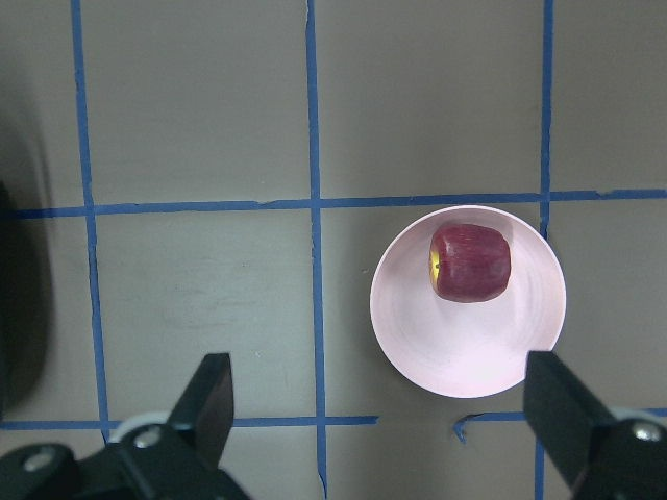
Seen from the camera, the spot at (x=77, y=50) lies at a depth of 49.4 cm.
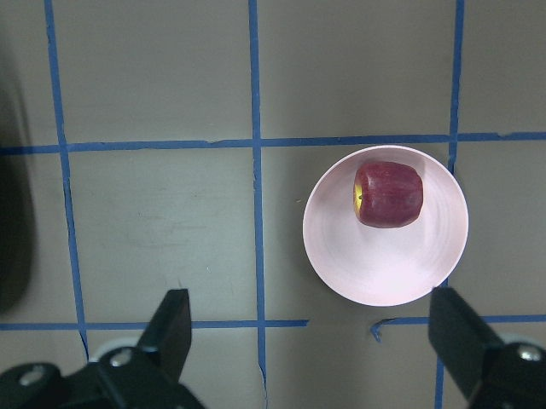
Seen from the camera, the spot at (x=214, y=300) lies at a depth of 51.9 cm.
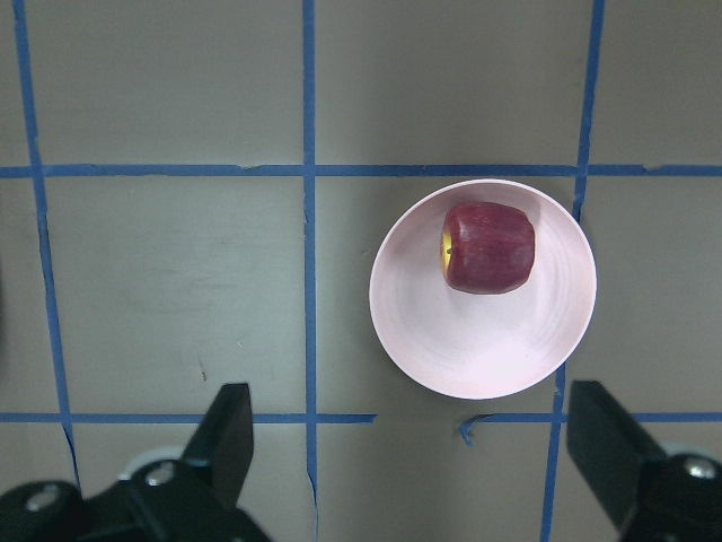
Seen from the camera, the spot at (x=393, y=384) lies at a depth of 50.4 cm.
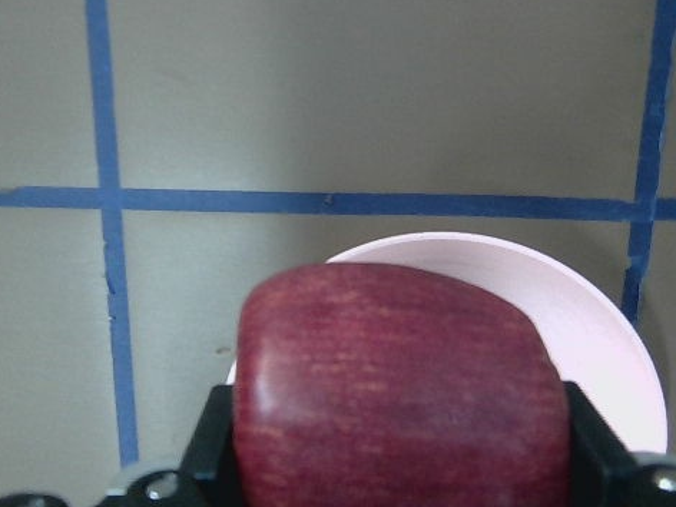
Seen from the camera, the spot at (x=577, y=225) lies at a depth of 29.6 cm.
